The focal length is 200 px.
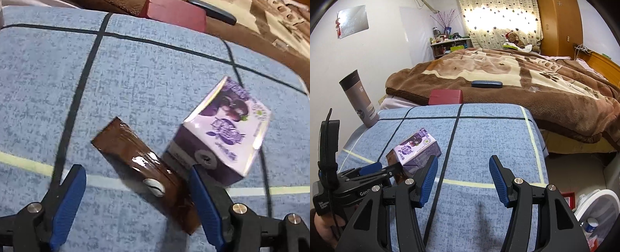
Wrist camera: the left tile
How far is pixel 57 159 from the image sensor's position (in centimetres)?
11.7

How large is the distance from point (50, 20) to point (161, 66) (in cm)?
14.5

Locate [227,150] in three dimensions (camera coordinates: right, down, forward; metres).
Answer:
(0.042, 0.014, 0.112)

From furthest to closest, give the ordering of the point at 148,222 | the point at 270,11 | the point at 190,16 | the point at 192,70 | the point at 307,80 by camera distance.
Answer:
the point at 270,11
the point at 307,80
the point at 190,16
the point at 192,70
the point at 148,222

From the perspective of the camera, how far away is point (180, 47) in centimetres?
21.6

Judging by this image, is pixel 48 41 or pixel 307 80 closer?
pixel 48 41

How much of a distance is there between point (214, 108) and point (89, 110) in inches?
3.48

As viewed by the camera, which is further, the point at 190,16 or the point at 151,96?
the point at 190,16

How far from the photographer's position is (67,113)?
136 mm

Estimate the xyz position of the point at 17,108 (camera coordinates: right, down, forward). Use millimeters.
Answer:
(-103, -12, 126)

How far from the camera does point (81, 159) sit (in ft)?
0.40

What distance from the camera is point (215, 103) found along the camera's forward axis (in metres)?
0.13

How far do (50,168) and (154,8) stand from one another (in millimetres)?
252

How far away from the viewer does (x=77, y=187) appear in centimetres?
9.7

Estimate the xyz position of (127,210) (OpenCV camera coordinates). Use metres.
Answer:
(-0.016, 0.051, 0.113)

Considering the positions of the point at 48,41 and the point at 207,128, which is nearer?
the point at 207,128

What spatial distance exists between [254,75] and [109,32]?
0.600 ft

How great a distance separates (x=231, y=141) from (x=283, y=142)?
10.8 cm

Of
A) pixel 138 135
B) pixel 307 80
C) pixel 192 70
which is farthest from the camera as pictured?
pixel 307 80

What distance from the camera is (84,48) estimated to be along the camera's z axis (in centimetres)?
17.8

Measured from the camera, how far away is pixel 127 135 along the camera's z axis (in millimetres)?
136

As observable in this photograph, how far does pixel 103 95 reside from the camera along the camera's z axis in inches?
6.04
